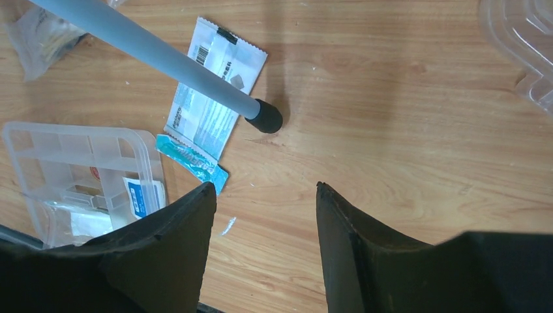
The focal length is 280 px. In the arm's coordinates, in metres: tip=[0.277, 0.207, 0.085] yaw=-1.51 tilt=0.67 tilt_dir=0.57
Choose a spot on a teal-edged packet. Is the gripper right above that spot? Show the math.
Teal-edged packet: at (209, 111)
Going straight down, the gripper lands at: (300, 152)
Offset right in the image ≈ -0.076 m
Offset up in the image ≈ 0.028 m
Image right, in the arm's axes = (cos(yaw), sin(yaw)) = (cos(-1.51), sin(-1.51)) = (0.061, -0.998)
Image up, in the arm's axes = (-sin(yaw), cos(yaw)) = (0.998, 0.061)
Move = offset right × image right + offset up × image up = -0.076 × (0.061, -0.998) + 0.028 × (0.998, 0.061) = (0.023, 0.078) m
Target = tip + move = (0.277, 0.207) + (0.023, 0.078) = (0.300, 0.285) m
Length of the move = √(0.023² + 0.078²) = 0.081 m
Lined up (within 0.02 m)? 0.081 ≥ 0.02, so no
